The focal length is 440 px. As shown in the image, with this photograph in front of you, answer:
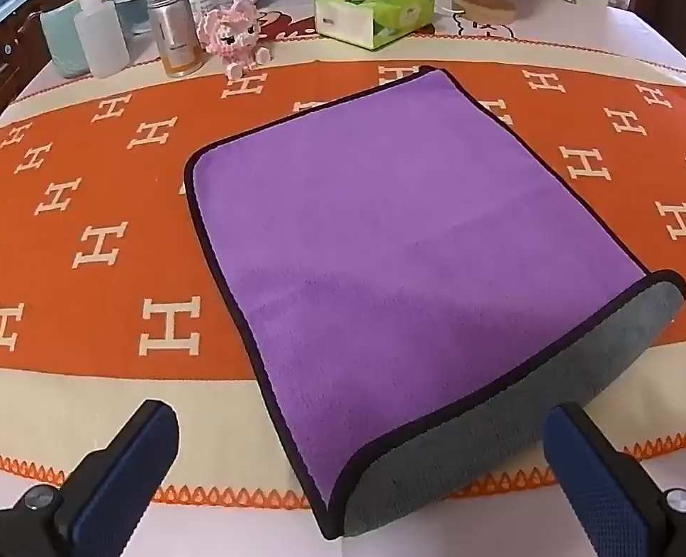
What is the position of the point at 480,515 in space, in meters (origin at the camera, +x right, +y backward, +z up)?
(0.075, -0.208, -0.132)

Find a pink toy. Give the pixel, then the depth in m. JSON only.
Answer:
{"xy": [239, 36], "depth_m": 0.427}

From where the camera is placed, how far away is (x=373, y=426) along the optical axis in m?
0.237

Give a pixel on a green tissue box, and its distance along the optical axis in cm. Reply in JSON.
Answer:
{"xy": [373, 11], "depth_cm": 43.2}

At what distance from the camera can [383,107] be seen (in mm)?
397

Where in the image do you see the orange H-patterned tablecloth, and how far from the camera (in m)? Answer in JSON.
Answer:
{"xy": [62, 227], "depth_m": 0.347}

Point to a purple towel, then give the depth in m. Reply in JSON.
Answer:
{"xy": [388, 242], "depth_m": 0.308}

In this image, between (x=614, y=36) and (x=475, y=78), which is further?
(x=614, y=36)

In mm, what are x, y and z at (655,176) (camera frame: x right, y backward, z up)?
(312, -347, 104)

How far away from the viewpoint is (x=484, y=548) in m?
0.198

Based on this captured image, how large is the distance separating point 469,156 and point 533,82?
18.5 cm

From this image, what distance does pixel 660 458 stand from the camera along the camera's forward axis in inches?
8.26

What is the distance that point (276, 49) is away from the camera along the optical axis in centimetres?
49.3

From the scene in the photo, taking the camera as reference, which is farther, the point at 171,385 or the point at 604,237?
the point at 604,237

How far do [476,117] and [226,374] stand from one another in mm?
318

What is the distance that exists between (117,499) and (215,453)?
17.4cm

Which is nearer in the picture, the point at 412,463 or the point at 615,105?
the point at 412,463

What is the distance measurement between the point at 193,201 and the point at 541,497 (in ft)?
1.071

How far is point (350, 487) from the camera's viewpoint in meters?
0.194

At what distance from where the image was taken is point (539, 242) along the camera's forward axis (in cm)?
30.4

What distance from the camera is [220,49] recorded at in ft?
1.405
